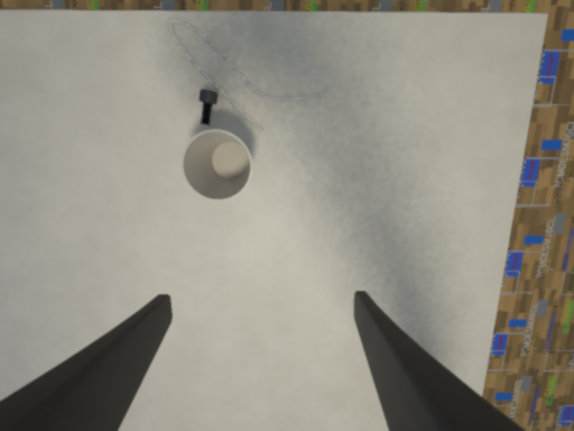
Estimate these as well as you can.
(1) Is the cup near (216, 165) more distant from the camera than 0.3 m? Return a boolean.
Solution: True
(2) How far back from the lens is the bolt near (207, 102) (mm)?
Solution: Approximately 450 mm
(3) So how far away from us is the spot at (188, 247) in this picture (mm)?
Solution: Approximately 520 mm
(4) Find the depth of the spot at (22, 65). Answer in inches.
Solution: Approximately 18.0 in
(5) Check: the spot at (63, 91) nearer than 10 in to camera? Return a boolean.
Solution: False
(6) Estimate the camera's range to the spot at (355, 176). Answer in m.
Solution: Approximately 0.493 m
